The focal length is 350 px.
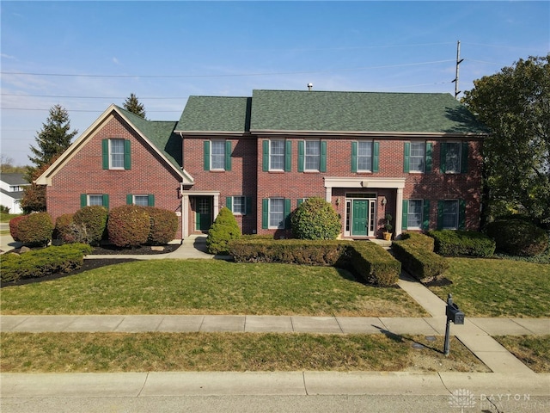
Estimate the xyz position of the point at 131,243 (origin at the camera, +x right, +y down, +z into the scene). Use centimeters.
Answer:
(-722, 184, 1786)

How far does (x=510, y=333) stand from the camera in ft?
31.2

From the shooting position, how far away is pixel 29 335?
8.80 metres

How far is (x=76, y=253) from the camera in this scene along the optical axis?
14.0m

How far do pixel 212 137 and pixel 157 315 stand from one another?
13384 mm

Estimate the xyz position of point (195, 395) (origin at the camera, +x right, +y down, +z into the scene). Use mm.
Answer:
(-1481, 3515, 6598)

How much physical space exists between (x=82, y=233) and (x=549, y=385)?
18688mm

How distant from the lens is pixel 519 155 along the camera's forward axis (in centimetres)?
1814

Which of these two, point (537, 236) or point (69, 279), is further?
point (537, 236)

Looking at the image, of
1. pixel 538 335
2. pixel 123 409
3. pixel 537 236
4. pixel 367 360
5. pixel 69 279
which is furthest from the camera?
pixel 537 236

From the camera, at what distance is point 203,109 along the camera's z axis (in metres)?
23.0

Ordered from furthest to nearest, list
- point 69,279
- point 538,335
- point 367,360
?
point 69,279 > point 538,335 > point 367,360

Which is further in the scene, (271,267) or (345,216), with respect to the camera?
(345,216)

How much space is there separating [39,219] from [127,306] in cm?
1178

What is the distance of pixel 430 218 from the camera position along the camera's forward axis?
20781 millimetres

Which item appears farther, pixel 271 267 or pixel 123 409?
pixel 271 267

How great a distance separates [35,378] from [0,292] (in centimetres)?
635

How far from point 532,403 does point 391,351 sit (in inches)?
105

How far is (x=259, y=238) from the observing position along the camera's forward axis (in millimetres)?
18234

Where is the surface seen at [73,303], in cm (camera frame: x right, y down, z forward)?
(-616, 296, 1083)

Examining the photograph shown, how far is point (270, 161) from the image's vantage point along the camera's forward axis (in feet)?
67.2

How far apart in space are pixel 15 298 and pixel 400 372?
1140 cm

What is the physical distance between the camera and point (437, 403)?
21.5 feet
